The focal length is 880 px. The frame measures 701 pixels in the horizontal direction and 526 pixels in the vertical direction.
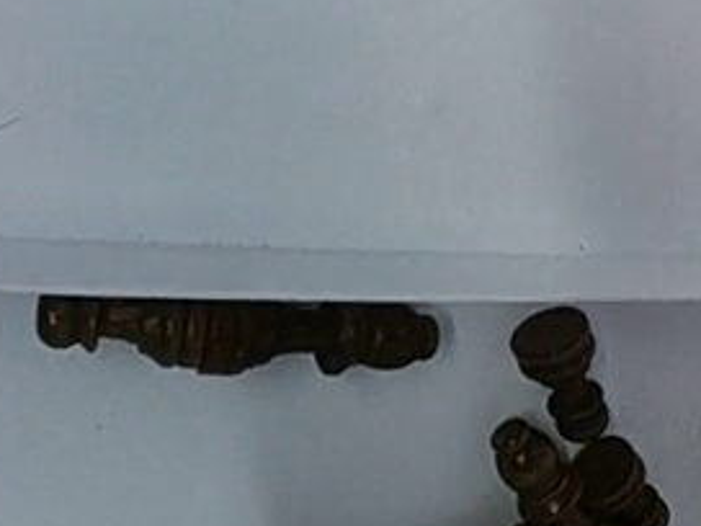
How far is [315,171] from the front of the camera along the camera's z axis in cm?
15.3

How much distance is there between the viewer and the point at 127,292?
12.1cm

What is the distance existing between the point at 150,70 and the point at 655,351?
0.118m

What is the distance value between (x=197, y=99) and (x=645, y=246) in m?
0.095

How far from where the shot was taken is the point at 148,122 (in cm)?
14.3

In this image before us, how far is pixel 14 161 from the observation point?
0.452 ft

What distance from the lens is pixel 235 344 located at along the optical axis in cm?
13.9

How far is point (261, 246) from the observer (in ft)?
0.501

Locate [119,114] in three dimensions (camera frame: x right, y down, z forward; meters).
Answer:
(-0.038, -0.024, 0.141)

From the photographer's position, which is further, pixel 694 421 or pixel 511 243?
pixel 694 421

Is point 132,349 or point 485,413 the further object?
point 485,413

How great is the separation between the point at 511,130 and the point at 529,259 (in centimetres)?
2.5

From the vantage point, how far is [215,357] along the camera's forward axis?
13.9 centimetres

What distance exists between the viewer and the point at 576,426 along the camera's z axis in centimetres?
17.0

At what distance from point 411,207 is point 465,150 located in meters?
0.015

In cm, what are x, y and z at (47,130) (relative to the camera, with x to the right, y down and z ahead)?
(-5.0, -2.2, 13.8)

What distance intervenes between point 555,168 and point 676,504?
0.087m

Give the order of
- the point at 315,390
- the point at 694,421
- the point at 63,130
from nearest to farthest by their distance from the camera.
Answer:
1. the point at 63,130
2. the point at 315,390
3. the point at 694,421

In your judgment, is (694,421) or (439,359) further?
(694,421)

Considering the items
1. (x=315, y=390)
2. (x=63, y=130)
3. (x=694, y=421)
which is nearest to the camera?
(x=63, y=130)

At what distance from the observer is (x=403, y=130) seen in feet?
0.511

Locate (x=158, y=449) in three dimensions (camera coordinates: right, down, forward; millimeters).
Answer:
(-35, 34, 155)
